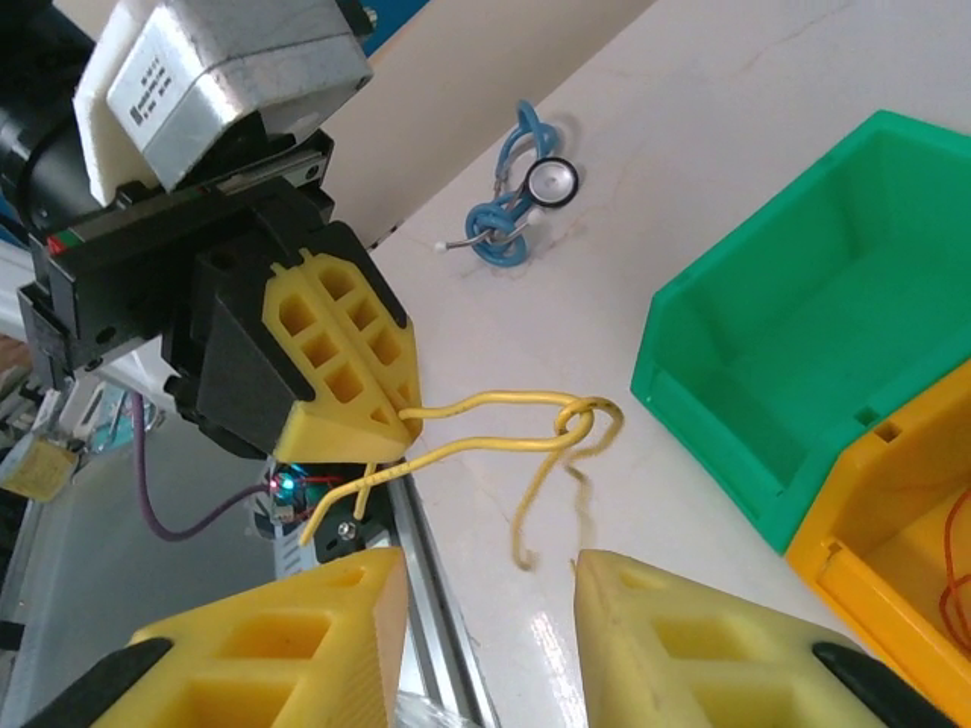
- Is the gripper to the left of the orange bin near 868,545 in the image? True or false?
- True
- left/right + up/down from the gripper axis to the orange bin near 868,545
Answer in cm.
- Right by 16.3 cm / down by 11.1 cm
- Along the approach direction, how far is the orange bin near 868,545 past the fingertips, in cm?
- 12.4 cm
